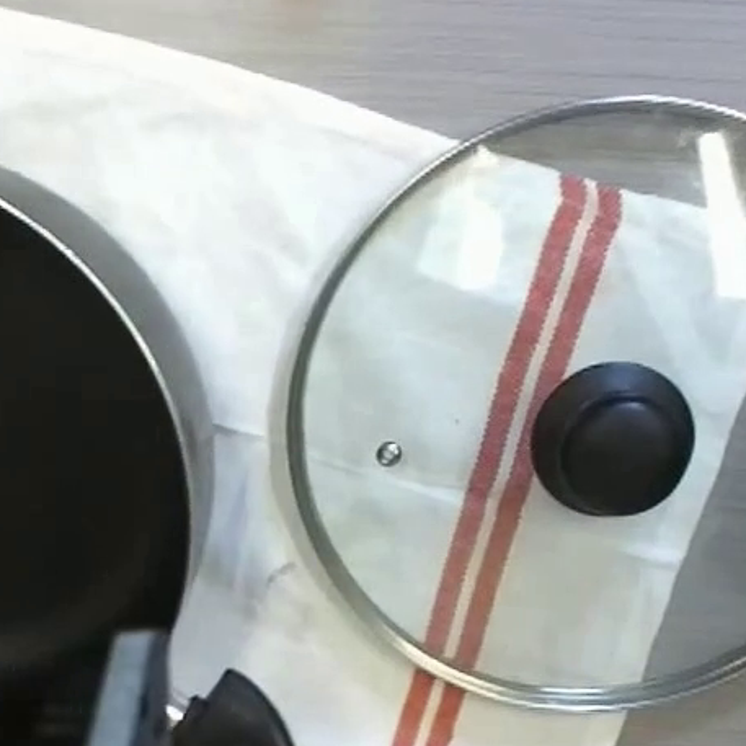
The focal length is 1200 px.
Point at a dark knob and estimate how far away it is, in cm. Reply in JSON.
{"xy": [616, 415], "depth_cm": 43.0}
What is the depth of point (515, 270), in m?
0.47
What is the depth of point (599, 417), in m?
0.43
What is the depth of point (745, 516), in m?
0.49
